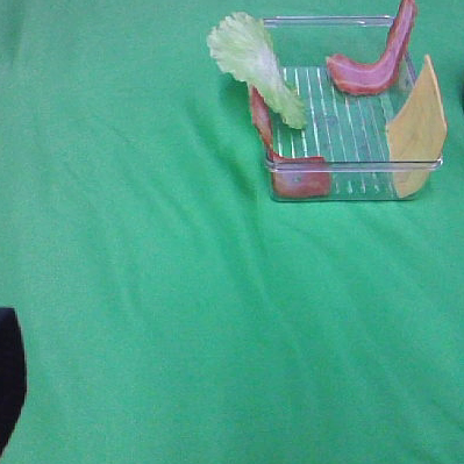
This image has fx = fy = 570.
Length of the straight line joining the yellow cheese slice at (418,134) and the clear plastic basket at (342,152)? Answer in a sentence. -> The distance is about 6.6cm.
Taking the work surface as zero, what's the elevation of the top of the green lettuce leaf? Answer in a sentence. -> It reaches 6.7cm.
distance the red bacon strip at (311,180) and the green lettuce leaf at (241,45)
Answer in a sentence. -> They're about 13.8cm apart.
